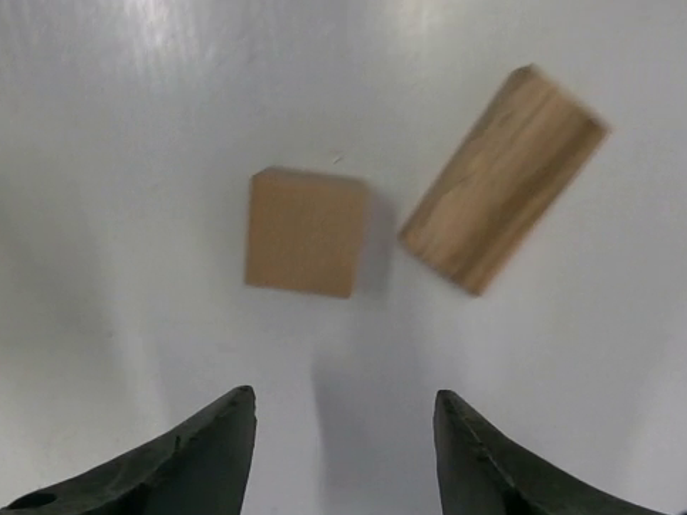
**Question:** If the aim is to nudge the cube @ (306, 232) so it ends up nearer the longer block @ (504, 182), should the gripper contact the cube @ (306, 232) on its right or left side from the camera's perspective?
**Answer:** left

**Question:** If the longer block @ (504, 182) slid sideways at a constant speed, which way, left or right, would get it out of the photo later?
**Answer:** left

